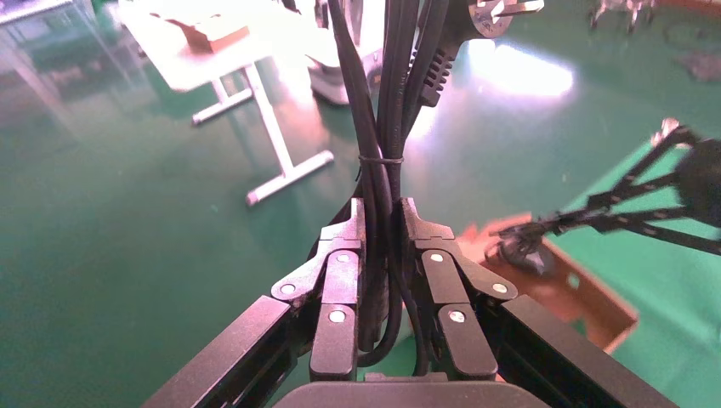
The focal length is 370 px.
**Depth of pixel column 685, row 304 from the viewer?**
50.2 cm.

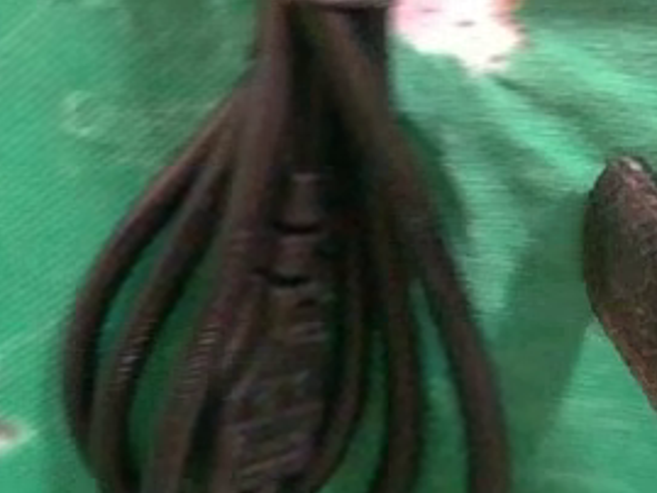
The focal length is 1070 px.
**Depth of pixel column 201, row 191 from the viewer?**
15.2 cm.

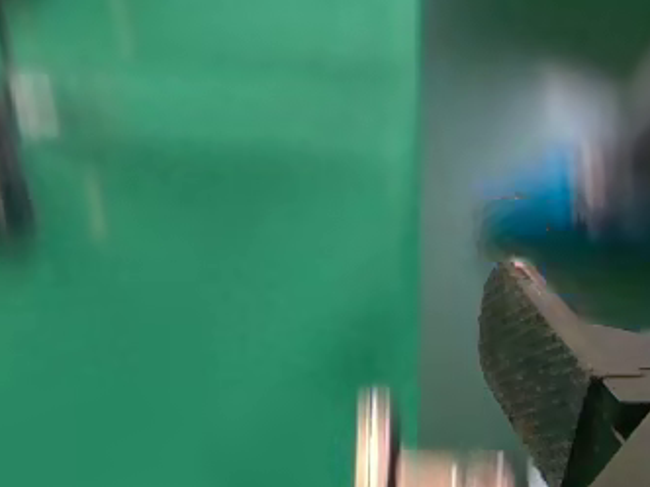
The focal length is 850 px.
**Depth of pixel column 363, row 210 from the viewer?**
49.0 cm.

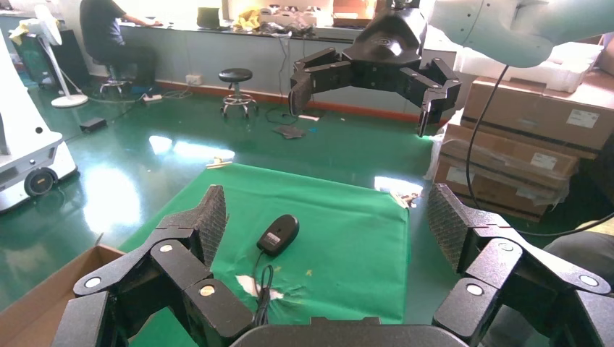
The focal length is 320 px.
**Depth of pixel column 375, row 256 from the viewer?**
67.0 cm.

